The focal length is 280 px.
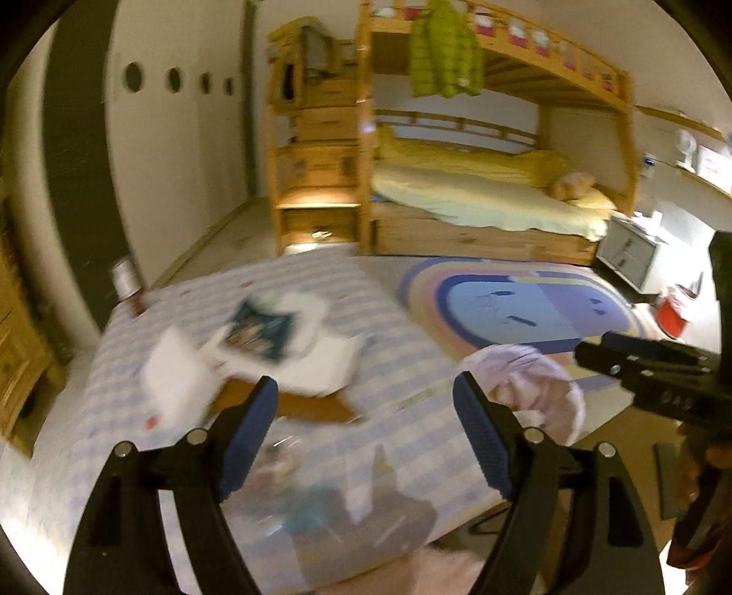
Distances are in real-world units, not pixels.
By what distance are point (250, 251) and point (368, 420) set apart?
1.494 m

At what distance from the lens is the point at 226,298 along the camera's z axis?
0.376 m

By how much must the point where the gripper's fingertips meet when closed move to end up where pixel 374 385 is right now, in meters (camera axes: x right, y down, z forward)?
(0.009, 0.036, 0.129)

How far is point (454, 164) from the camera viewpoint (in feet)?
6.507

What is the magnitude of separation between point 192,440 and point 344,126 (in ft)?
6.615

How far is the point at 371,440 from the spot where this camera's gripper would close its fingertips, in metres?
0.108

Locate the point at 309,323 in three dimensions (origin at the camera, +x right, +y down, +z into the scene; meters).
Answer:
(-0.056, 0.014, 0.284)

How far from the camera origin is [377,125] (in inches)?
74.65

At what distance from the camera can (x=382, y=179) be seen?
3.967 ft

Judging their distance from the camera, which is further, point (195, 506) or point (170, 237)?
point (170, 237)

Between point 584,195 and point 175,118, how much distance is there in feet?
8.843

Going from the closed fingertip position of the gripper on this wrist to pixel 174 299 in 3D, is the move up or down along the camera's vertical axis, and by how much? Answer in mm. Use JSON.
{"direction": "up", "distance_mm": 51}

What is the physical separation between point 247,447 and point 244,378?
0.182 metres

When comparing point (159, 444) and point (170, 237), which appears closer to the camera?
point (159, 444)

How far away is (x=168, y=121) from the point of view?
3.159 feet

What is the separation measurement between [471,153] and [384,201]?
157.6 cm

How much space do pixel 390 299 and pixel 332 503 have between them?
276mm

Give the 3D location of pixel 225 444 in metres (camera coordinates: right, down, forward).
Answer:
(-0.041, 0.040, 0.069)

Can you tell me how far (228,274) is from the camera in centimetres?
43.3

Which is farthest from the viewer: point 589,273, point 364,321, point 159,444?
point 589,273

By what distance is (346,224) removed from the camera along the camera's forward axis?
1466 mm

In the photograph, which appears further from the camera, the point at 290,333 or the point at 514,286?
the point at 514,286

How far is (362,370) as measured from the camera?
0.274 m

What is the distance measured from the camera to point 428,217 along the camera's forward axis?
50.93 inches

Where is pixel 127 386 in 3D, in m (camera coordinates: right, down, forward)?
(-0.275, 0.090, 0.231)

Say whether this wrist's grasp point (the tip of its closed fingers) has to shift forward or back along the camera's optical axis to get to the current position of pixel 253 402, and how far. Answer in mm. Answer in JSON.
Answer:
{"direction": "back", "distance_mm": 40}

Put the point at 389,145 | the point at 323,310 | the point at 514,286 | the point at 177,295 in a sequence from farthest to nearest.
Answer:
the point at 389,145 → the point at 514,286 → the point at 177,295 → the point at 323,310
